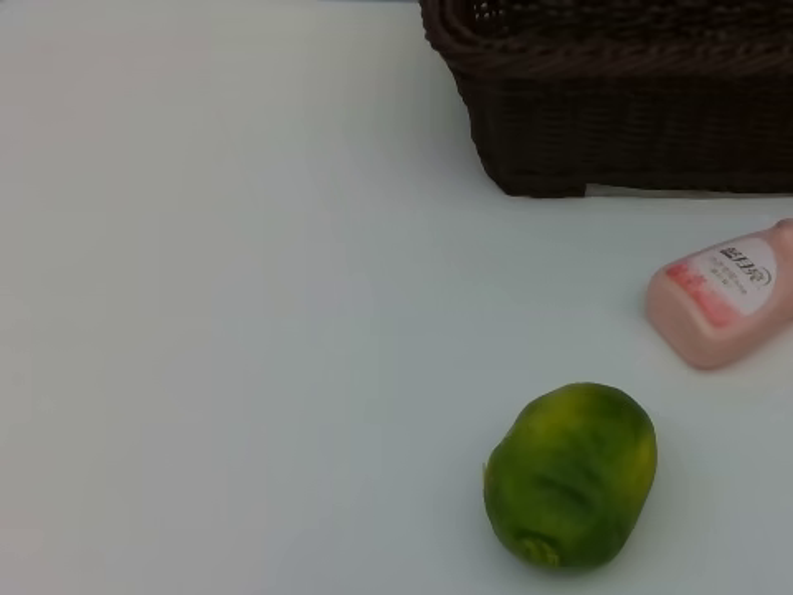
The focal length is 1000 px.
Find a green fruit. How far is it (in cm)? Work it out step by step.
Location: (572, 476)
Edge pixels: (532, 562), (606, 386)
Apparent size = sqrt((606 - 532)**2 + (562 - 386)**2) = 191 px
Physical size ~ 7.4 cm
Depth = focal length * physical size / apparent size = 1000 * 7.4 / 191 = 38.7 cm
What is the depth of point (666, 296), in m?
0.444
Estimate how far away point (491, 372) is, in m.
0.445
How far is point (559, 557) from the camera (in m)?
0.361
